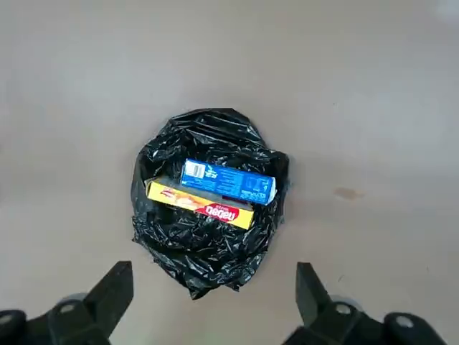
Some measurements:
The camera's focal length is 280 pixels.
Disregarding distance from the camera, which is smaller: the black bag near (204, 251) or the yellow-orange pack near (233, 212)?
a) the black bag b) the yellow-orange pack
b
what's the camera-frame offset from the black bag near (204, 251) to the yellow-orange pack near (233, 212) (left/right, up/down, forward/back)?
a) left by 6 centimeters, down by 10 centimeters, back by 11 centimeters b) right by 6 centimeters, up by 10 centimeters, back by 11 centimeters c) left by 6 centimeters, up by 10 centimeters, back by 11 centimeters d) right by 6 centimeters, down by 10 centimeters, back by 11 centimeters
b
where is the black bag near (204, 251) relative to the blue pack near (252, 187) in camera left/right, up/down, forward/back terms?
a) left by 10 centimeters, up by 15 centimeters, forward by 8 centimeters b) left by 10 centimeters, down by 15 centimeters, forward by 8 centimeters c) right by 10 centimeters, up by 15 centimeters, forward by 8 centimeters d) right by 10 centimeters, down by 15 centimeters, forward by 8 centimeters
b
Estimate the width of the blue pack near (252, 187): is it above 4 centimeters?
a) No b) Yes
b
